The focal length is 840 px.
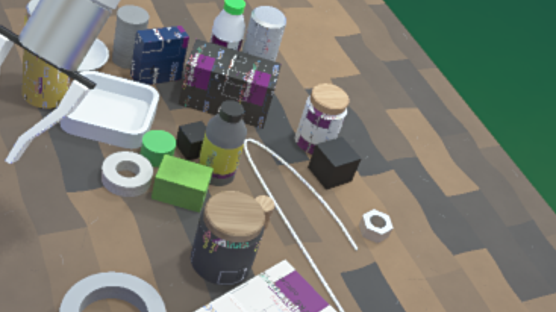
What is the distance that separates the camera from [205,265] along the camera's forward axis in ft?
3.296

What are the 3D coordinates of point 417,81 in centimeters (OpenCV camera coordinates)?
(24.1, -12.9, 143.8)

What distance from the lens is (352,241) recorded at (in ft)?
3.688

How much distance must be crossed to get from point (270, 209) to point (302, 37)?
1.517 ft

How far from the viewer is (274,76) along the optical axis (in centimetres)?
122.2

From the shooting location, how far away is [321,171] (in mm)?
1187

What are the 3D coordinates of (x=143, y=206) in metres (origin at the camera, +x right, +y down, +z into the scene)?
(-0.174, 0.066, 1.089)

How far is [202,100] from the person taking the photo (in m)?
1.235

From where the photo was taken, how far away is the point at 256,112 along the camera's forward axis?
48.58 inches

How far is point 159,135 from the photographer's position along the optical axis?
115.0 cm

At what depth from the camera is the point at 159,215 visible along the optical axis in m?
1.084

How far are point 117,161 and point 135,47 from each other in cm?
20.4
